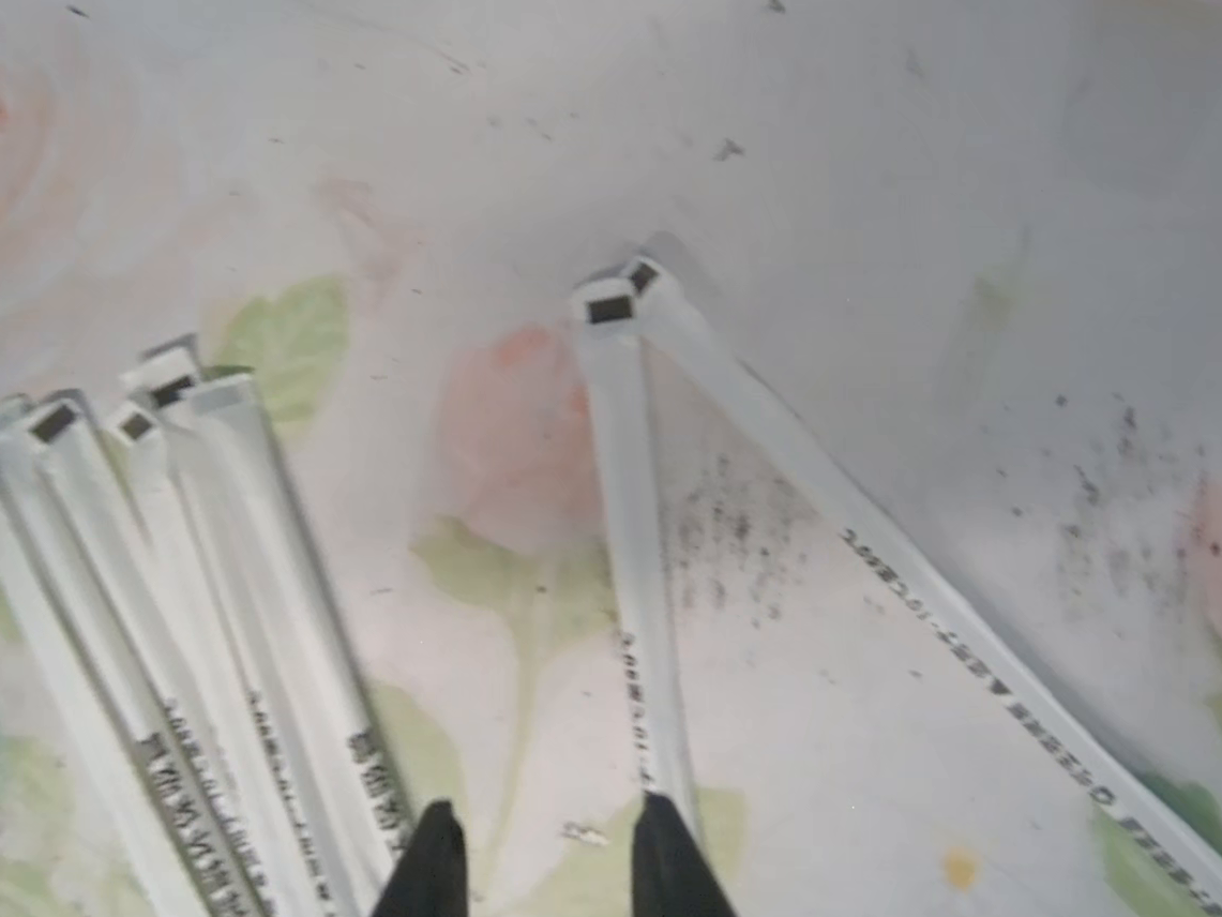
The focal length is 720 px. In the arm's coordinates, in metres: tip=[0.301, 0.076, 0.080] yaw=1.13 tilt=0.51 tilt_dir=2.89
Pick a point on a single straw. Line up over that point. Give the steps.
Single straw: pixel (639, 584)
Going straight down, the gripper lands at: (562, 666)
Offset right in the picture ≈ 0.017 m
Offset up in the picture ≈ 0.019 m
Picture right, in the arm's axes = (cos(yaw), sin(yaw)) = (cos(1.13), sin(1.13)) = (0.427, 0.904)
Picture up, in the arm's axes = (-sin(yaw), cos(yaw)) = (-0.904, 0.427)
Move = offset right · picture right + offset up · picture up = 0.017 · (0.427, 0.904) + 0.019 · (-0.904, 0.427) = (-0.010, 0.023) m
Target = tip + move = (0.301, 0.076) + (-0.010, 0.023) = (0.291, 0.099) m
Length of the move = √((-0.010)² + 0.023²) = 0.025 m
Lined up before the move (within 0.02 m)? 0.025 ≥ 0.02, so no
